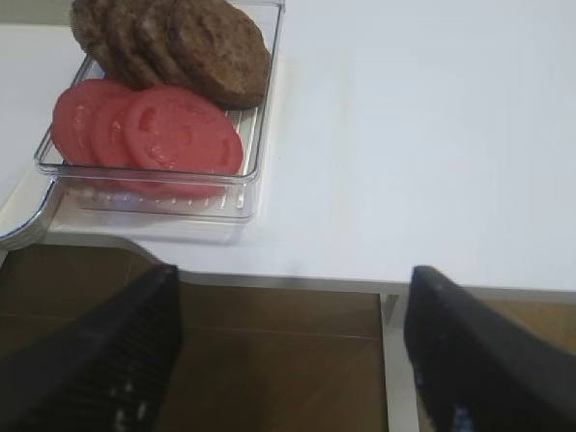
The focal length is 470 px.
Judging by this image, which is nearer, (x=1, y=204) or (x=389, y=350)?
(x=1, y=204)

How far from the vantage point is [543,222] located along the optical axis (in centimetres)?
30.9

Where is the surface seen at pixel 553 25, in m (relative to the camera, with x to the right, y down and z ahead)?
(0.245, -0.176, 0.430)

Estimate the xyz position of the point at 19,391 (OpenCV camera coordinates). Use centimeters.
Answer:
(-3.5, 2.3, 6.3)

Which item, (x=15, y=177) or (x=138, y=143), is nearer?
(x=138, y=143)

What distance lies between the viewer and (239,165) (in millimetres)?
317

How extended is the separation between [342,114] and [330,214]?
96mm

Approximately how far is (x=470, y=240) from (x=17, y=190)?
0.299 m

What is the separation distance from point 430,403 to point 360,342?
1.022 metres

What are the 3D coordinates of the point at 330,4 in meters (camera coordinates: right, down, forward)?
(0.041, -0.204, 0.451)

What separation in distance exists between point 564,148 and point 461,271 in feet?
0.458

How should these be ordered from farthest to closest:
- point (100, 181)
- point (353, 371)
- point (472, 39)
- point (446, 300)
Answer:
point (353, 371)
point (472, 39)
point (100, 181)
point (446, 300)

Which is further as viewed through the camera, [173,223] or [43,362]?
[173,223]

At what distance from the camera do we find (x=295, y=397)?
1.029 metres

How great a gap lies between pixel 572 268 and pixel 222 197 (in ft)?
0.732

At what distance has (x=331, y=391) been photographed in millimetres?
1033

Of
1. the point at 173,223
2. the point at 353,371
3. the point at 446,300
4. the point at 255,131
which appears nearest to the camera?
the point at 446,300

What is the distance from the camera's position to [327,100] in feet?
1.231

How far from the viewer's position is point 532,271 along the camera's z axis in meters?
0.290

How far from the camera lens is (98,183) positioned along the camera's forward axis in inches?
11.35

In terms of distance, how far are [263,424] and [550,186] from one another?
84.6cm

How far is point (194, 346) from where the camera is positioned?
109.0cm

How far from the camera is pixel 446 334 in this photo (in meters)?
0.095
